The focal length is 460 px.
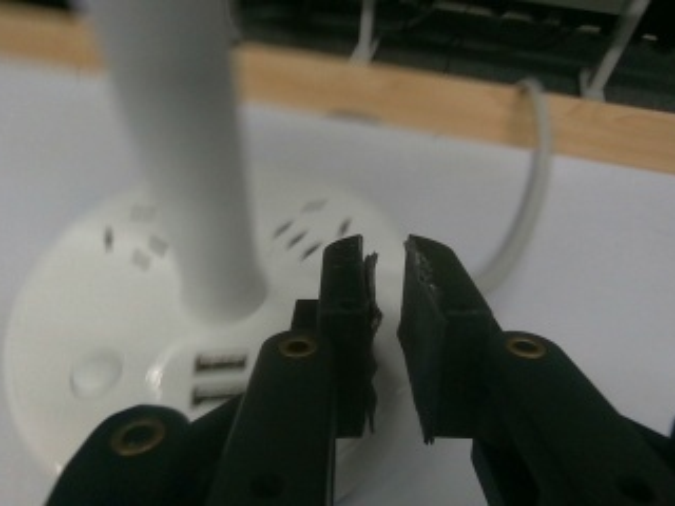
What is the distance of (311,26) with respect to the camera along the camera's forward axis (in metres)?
1.684

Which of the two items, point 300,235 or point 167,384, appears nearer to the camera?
point 167,384

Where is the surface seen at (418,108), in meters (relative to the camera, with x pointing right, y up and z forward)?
(0.052, 0.092, 0.291)

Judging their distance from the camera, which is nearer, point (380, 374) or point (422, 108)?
point (380, 374)

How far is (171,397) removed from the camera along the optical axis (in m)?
0.111

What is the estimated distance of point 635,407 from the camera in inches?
5.74

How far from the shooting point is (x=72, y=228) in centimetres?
14.4

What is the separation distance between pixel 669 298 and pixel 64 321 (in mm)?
209

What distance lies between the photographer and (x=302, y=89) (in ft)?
0.977

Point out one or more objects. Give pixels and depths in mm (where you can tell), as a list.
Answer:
- round button (95, 372): 114 mm
- white cord (538, 180)
- stem (178, 159): 86 mm

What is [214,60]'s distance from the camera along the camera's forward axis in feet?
0.251

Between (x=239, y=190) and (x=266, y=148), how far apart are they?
0.130 metres

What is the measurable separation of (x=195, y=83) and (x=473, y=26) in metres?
2.069

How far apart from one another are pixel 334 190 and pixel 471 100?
0.599 feet

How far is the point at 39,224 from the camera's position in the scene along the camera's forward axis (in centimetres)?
18.4

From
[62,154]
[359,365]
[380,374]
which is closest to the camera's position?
[359,365]

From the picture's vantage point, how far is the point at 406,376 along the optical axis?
106 mm

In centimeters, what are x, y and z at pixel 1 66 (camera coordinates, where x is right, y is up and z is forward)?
(-19.2, 10.7, 26.0)
